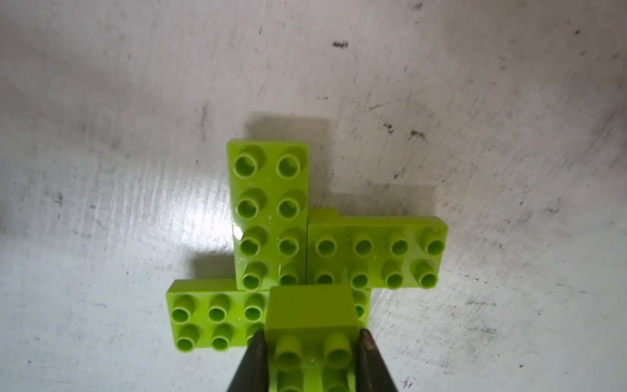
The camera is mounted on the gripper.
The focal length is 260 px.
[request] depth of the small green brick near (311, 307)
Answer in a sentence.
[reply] In camera coordinates, the small green brick near (311, 307) has a depth of 9.3 centimetres.
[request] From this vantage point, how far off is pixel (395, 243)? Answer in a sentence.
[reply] Pixel (395, 243) lies at roughly 11.9 centimetres from the camera.
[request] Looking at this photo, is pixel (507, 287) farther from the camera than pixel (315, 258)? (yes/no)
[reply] yes
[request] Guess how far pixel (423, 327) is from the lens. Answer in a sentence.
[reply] The distance from the camera to pixel (423, 327) is 16.4 centimetres.
